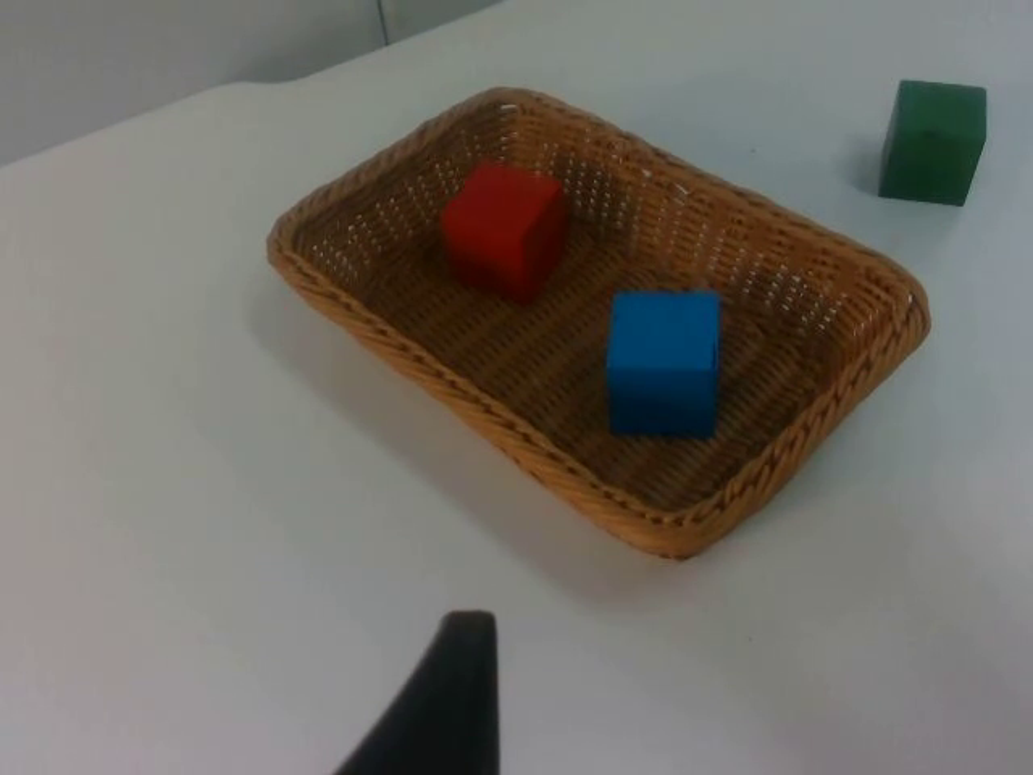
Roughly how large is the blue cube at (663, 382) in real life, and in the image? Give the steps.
True span ~ 6.7 cm
Edges: (663, 293), (663, 433)
Apparent span = 433 - 293 = 140 px
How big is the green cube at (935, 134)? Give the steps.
True span ~ 6.6 cm
Edges: (928, 200), (941, 85)
Apparent span = sqrt((941 - 928)**2 + (200 - 85)**2) = 116 px
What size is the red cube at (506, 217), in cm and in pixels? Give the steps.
True span ~ 6.7 cm
Edges: (484, 287), (523, 169)
Apparent span = sqrt((523 - 484)**2 + (287 - 169)**2) = 124 px
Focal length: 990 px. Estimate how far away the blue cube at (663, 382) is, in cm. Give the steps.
Distance = focal length * true span / apparent span = 990 * 6.7 / 140 = 47.4 cm
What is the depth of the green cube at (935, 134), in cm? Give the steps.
Distance = focal length * true span / apparent span = 990 * 6.6 / 116 = 56.3 cm
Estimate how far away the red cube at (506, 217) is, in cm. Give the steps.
Distance = focal length * true span / apparent span = 990 * 6.7 / 124 = 53.5 cm
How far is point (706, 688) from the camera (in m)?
0.412
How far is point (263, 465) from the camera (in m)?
0.502
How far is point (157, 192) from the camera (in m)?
0.654
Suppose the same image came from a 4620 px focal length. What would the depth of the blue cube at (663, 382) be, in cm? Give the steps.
Distance = focal length * true span / apparent span = 4620 * 6.7 / 140 = 221.1 cm
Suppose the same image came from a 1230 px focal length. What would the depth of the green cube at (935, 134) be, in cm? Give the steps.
Distance = focal length * true span / apparent span = 1230 * 6.6 / 116 = 70.0 cm
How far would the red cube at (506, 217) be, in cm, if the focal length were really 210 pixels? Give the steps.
Distance = focal length * true span / apparent span = 210 * 6.7 / 124 = 11.3 cm
